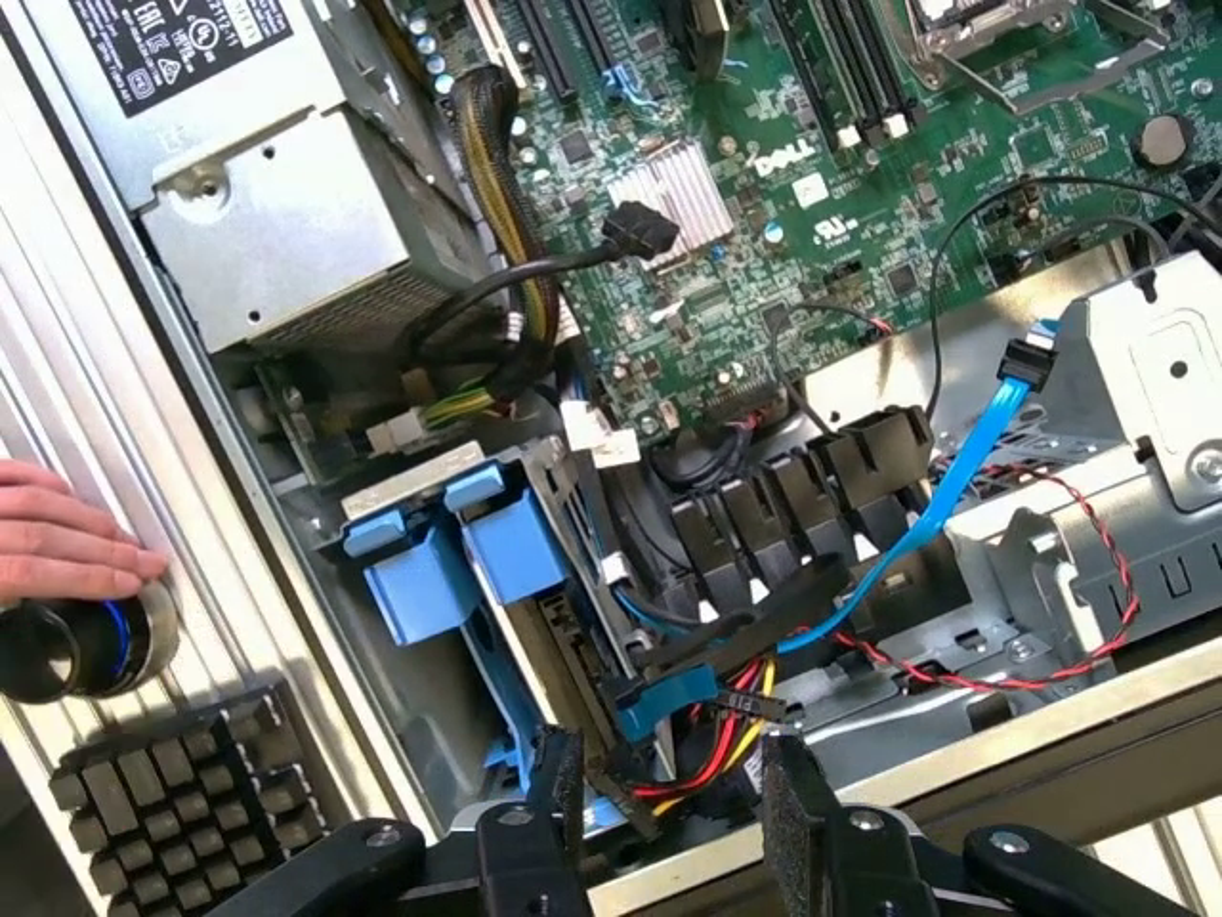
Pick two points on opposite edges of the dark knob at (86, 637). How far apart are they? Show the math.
Real size ≈ 4.9 cm
Edge pixels: (81, 600), (95, 698)
Size in the image = sqrt((95 - 81)^2 + (698 - 600)^2) = 99 px
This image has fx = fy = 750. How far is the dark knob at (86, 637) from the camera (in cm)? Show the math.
Distance from the camera = focal length * real size / size in the image = 750 * 4.9 / 99 = 37.1 cm
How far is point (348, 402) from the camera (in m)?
0.257
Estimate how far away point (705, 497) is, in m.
0.278
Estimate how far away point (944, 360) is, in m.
0.351
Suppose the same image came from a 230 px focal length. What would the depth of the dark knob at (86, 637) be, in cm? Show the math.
Distance from the camera = focal length * real size / size in the image = 230 * 4.9 / 99 = 11.4 cm
